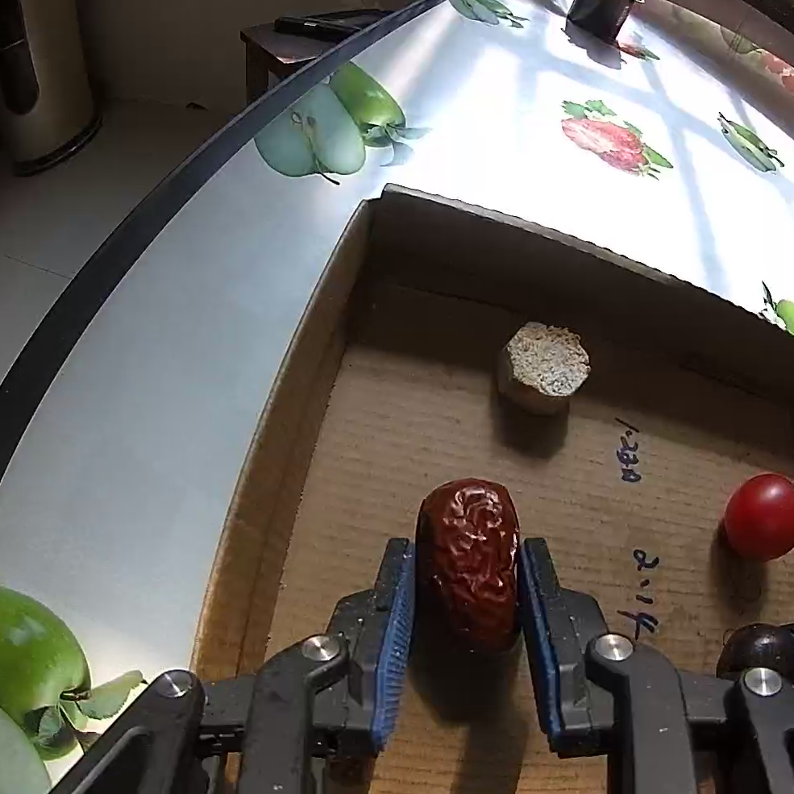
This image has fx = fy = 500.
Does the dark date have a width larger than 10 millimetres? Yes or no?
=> yes
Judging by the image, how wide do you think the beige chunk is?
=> 24 millimetres
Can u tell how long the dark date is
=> 38 millimetres
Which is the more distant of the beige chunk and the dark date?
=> the beige chunk
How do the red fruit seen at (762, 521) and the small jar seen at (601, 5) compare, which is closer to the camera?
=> the red fruit
